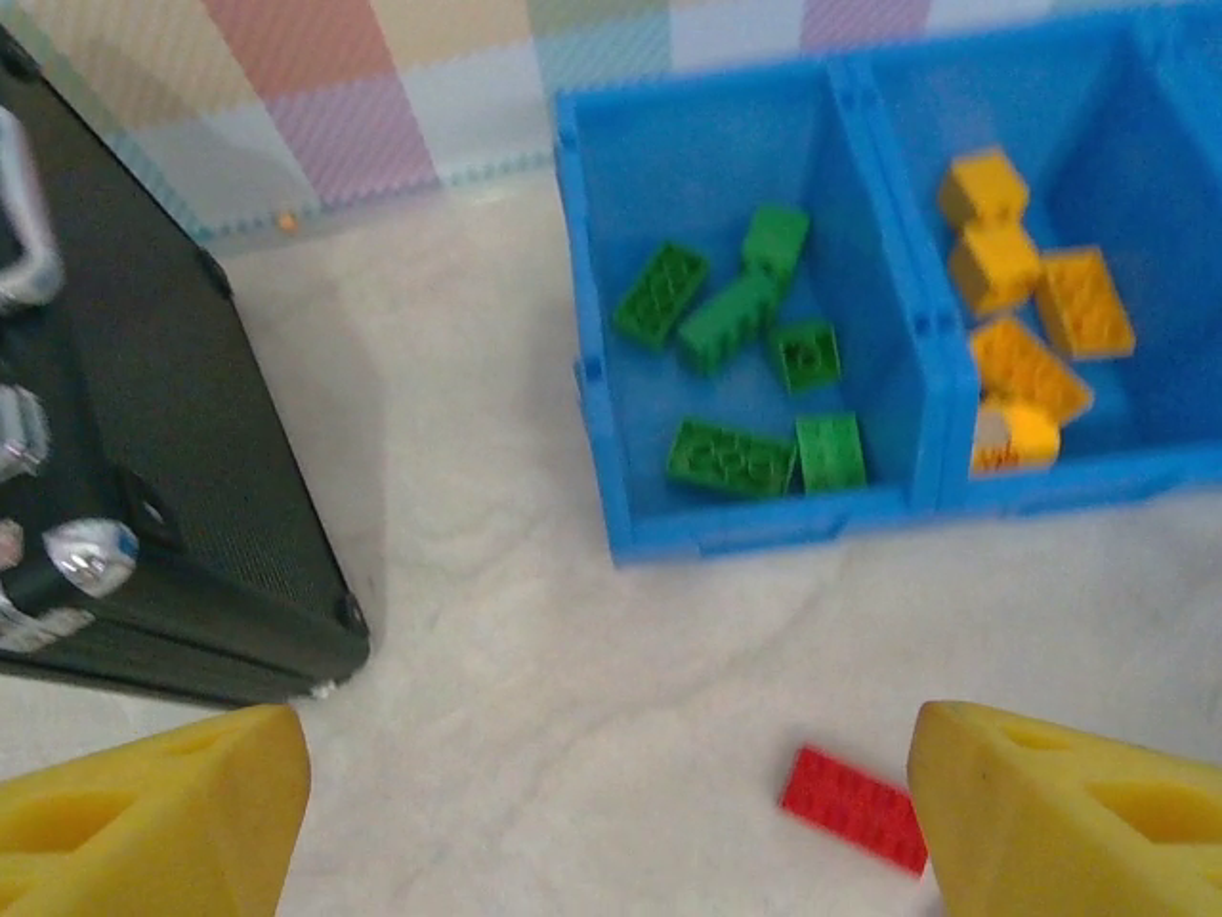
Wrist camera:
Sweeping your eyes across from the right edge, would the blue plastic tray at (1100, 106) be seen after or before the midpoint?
Before
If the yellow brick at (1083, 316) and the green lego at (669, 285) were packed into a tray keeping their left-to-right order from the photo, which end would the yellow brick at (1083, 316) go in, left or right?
Right
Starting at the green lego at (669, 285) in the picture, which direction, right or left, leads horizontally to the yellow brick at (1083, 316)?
Right
